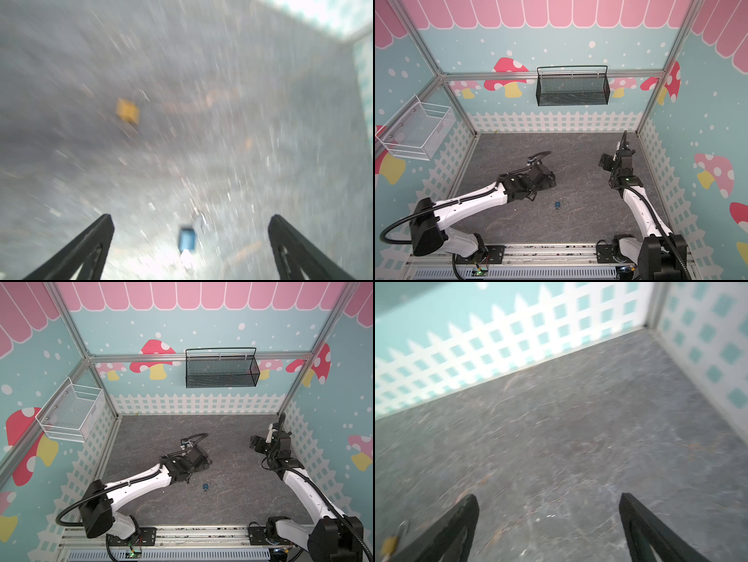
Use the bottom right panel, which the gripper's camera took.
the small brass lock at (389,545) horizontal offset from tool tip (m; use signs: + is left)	0.306
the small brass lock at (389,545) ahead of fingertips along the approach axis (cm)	10.7
